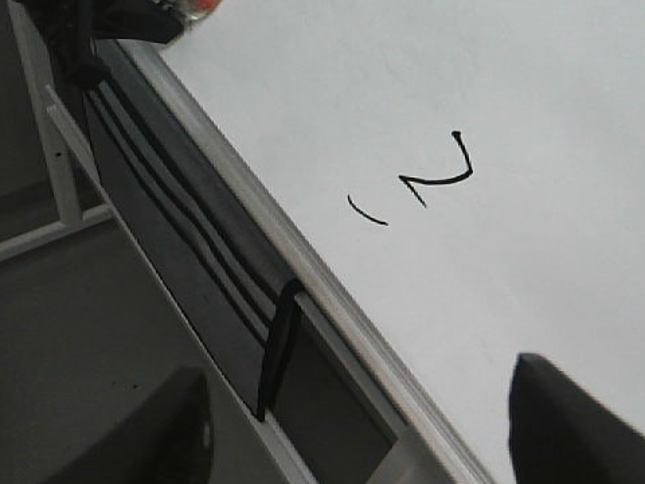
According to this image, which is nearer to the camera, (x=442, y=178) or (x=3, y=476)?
(x=442, y=178)

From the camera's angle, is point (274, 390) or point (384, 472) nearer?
point (384, 472)

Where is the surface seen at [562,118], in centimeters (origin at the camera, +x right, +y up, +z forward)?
(11.4, 5.8, 30.6)

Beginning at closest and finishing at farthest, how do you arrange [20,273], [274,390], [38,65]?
[274,390] < [38,65] < [20,273]

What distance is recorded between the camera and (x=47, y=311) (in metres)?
1.249

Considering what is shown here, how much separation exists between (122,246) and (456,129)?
3.612ft

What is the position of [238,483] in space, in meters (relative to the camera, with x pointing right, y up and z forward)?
(-0.138, -0.401, 1.121)

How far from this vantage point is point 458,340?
34.5cm

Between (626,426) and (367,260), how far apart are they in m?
0.293

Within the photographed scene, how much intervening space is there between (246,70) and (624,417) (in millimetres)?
298

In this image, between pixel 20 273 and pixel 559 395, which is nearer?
pixel 559 395

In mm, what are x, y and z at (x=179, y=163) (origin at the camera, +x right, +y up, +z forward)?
(-127, 70, 597)

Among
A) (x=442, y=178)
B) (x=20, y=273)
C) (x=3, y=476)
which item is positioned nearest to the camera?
(x=442, y=178)

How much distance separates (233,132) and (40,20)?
125 millimetres

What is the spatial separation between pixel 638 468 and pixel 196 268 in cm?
61.6

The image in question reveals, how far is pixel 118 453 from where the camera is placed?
8.5 cm

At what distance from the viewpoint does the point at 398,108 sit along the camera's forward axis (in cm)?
36.1

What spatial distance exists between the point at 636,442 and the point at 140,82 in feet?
1.910

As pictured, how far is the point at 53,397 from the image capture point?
45.79 inches

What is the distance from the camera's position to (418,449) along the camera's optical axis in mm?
446

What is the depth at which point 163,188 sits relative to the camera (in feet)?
2.142

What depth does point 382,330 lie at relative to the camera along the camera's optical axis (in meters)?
0.375

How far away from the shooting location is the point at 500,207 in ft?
1.074
